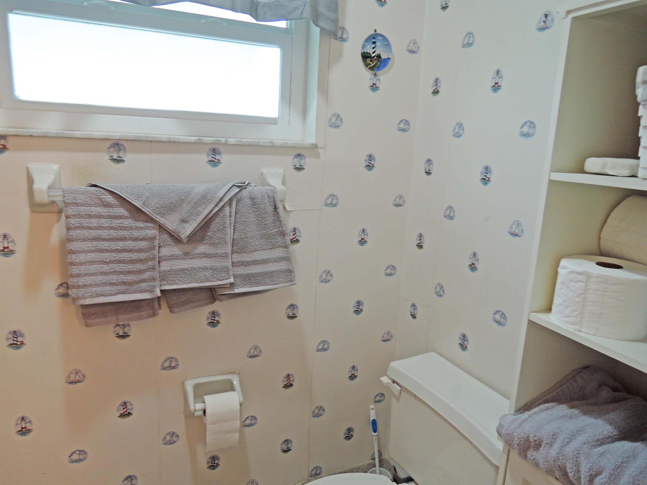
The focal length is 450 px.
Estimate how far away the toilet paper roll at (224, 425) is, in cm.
143.0
